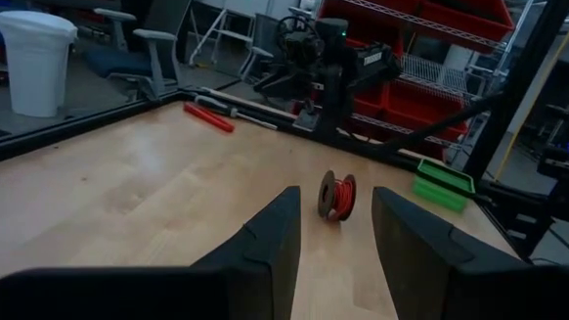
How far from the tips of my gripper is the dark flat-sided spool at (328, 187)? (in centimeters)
35.1 cm
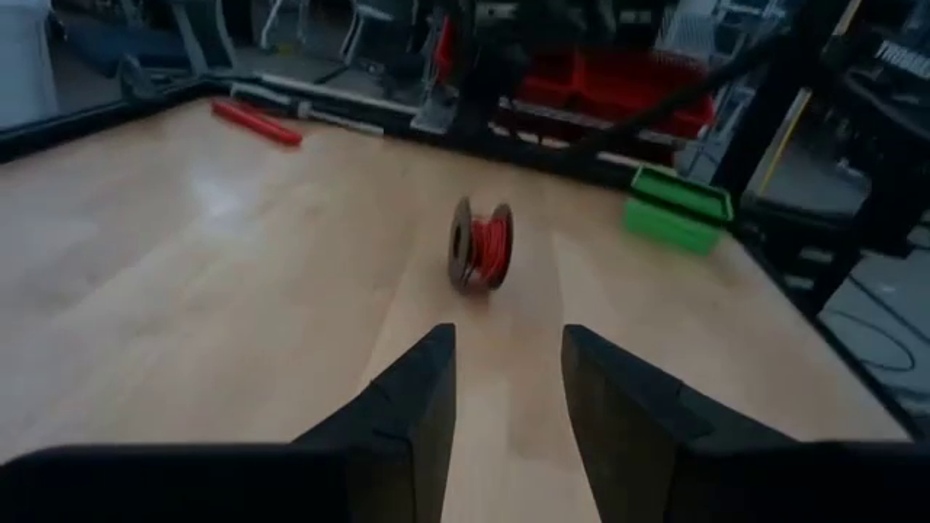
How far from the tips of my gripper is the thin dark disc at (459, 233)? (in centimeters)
25.4 cm
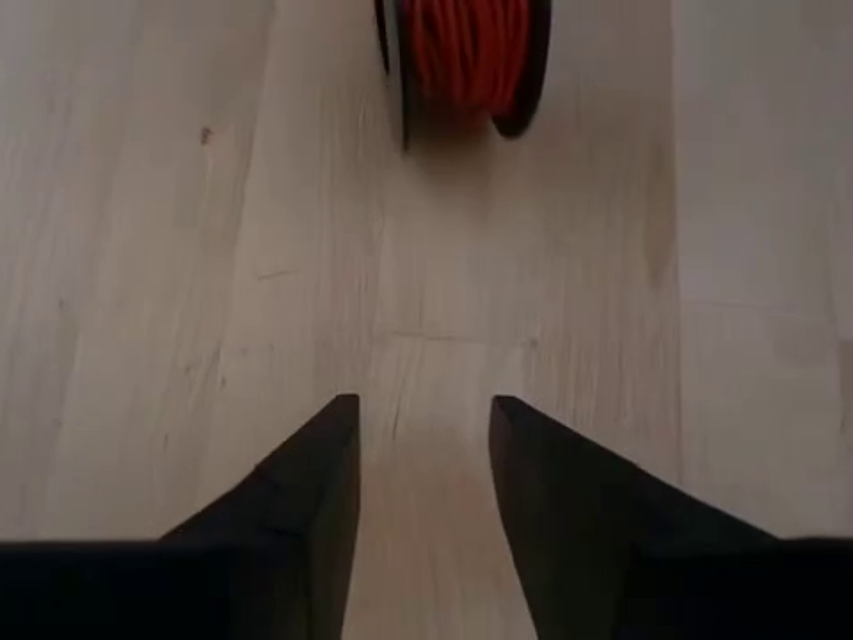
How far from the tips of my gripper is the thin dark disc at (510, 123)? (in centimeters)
9.4 cm
